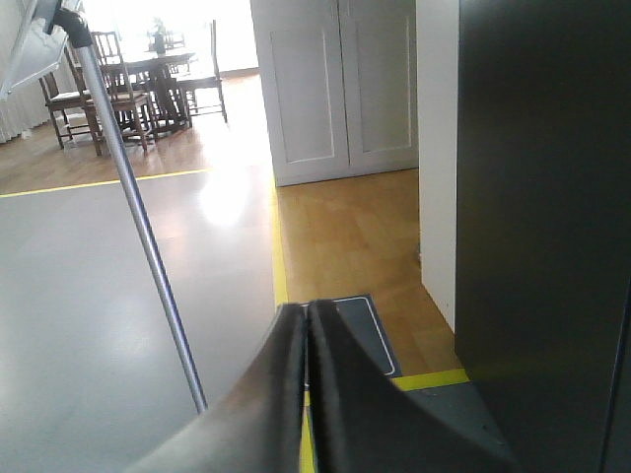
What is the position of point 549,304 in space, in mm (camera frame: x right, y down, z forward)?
(433, 159, 861)

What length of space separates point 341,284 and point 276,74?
53.97 inches

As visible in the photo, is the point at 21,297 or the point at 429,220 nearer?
the point at 429,220

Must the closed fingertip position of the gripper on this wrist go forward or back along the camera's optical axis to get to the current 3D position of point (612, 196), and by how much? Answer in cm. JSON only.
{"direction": "forward", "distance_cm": 53.9}

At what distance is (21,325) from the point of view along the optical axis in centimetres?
194.0

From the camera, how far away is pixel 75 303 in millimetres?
2054

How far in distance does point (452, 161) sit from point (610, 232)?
68.1cm

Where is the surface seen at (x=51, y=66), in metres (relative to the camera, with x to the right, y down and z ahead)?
(-0.388, -0.228, 0.761)

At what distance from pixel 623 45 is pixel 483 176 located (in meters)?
0.481

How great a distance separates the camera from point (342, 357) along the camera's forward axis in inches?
3.52

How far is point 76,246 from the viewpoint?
2590 millimetres

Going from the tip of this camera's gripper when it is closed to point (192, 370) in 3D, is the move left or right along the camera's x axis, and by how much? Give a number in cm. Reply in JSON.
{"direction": "left", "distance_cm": 22.5}

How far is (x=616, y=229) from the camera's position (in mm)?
662

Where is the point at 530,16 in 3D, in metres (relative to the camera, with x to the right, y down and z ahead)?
(0.370, -0.321, 0.799)

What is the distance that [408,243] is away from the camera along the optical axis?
211.6 centimetres

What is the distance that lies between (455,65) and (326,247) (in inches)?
44.85

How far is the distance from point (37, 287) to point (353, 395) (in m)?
2.479

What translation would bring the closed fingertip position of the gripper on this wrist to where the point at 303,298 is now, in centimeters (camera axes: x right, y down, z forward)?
(0.0, 29.1, 172.8)

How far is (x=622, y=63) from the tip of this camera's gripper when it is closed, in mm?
663

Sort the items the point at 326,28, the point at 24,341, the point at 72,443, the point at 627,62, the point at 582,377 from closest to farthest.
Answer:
the point at 627,62 → the point at 582,377 → the point at 72,443 → the point at 24,341 → the point at 326,28

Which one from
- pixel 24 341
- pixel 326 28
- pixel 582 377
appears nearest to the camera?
pixel 582 377

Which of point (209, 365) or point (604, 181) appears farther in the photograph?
point (209, 365)

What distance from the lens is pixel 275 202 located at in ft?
9.091

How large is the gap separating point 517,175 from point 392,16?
200.4cm

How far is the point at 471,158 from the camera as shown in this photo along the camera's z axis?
1118 millimetres

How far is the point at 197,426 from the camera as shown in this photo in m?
0.067

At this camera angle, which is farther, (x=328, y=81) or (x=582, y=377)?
(x=328, y=81)
